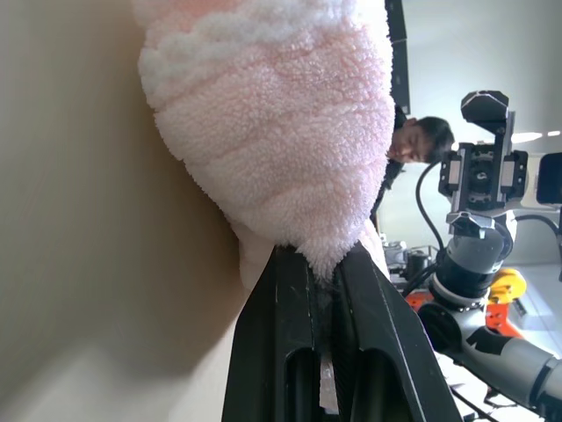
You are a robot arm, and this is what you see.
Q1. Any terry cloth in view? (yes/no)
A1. Yes.

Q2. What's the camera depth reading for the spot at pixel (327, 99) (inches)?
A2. 2.6 in.

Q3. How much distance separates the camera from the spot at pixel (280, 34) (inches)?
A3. 2.4 in.

